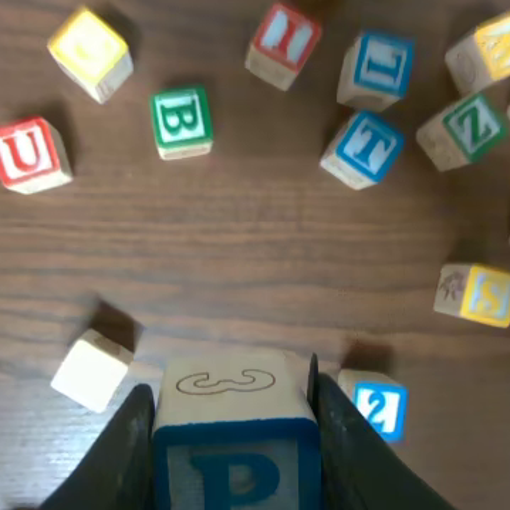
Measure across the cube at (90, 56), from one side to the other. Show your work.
True size ~ 3.2 cm
Edges: (71, 77), (113, 32)
Size in the image = sqrt((113 - 71)**2 + (77 - 32)**2) = 62 px
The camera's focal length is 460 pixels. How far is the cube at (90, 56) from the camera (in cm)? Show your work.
Depth = focal length * true size / size in the image = 460 * 3.2 / 62 = 23.7 cm
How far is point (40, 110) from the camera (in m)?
0.266
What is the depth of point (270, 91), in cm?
27.6
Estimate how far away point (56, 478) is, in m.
0.268
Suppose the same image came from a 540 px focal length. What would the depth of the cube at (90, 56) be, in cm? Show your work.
Depth = focal length * true size / size in the image = 540 * 3.2 / 62 = 27.9 cm
